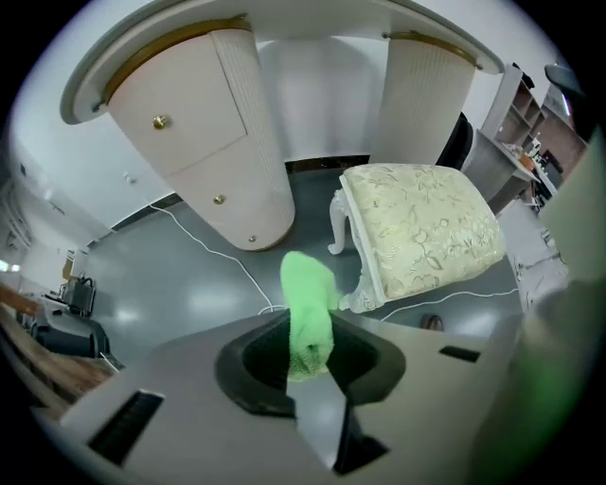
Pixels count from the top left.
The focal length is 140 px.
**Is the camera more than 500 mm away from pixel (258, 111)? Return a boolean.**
false

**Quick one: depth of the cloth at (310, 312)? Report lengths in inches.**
3.8 in

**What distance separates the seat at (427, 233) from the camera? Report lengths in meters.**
0.167 m

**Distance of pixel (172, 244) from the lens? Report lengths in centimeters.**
83.0 cm

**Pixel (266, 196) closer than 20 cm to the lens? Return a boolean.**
false

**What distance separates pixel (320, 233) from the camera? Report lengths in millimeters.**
708 mm

